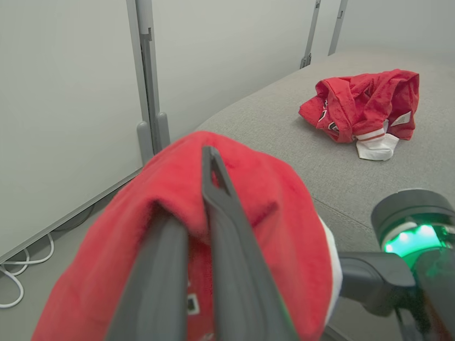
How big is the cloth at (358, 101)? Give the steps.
Physical size ≈ 13.7 cm
Opposite edges: (358, 75), (358, 150)
Size in the image = 150 − 75 = 75 px
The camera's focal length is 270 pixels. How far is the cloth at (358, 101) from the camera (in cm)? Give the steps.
Distance from the camera = focal length × physical size / size in the image = 270 × 13.7 / 75 = 49.3 cm
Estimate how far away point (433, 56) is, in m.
1.083
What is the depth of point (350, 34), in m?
1.338
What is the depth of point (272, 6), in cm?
108.9
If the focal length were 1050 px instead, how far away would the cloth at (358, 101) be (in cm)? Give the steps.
Distance from the camera = focal length × physical size / size in the image = 1050 × 13.7 / 75 = 191.8 cm
